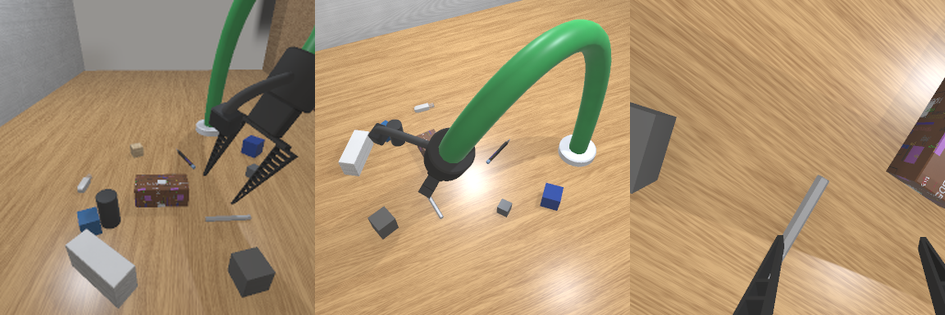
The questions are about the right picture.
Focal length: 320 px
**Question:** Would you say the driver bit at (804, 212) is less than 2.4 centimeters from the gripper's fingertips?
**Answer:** No.

